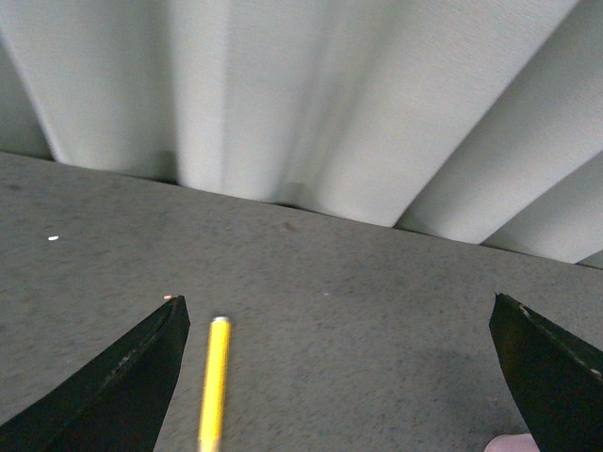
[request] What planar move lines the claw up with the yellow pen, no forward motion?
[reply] left 8.1 centimeters, down 20.8 centimeters
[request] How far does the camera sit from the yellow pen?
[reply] 30.4 centimeters
